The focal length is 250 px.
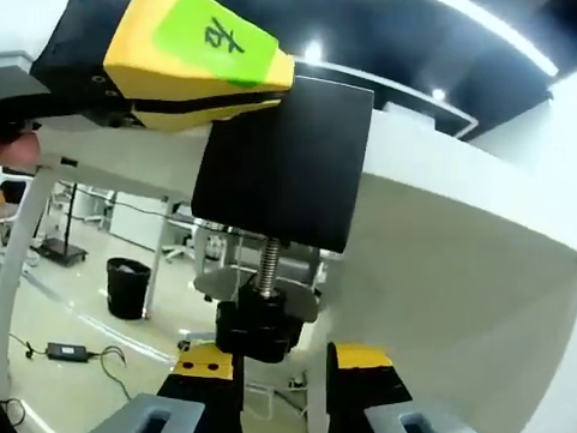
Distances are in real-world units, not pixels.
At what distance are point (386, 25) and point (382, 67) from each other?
679 mm

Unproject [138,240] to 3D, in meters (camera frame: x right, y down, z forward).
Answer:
(-1.640, 0.259, 2.423)

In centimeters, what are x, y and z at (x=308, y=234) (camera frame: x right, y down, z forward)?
(0.6, 0.5, 7.3)

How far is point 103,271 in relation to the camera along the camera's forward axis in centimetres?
147.5

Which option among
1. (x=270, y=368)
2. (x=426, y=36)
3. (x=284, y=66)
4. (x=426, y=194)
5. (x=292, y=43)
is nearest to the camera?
(x=284, y=66)

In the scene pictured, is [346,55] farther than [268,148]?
Yes

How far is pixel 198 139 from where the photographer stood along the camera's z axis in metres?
0.089

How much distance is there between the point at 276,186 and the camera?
0.073 metres

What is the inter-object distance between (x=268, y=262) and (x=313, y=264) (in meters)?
1.172

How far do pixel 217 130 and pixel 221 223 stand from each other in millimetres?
29

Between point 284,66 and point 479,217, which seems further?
point 479,217

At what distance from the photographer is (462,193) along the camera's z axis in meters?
0.075

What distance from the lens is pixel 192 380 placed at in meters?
0.066

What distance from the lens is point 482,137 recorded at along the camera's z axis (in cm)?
271.7

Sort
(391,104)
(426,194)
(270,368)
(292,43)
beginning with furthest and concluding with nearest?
(391,104)
(292,43)
(270,368)
(426,194)

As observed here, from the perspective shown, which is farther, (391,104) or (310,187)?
(391,104)

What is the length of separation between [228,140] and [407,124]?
0.196 ft

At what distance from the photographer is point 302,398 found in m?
0.845

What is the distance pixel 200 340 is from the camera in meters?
1.123

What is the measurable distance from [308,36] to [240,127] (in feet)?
9.968

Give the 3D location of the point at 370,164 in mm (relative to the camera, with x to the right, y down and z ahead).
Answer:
(26, -16, 76)

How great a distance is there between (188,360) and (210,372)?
0.43 inches

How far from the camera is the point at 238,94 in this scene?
0.062 m
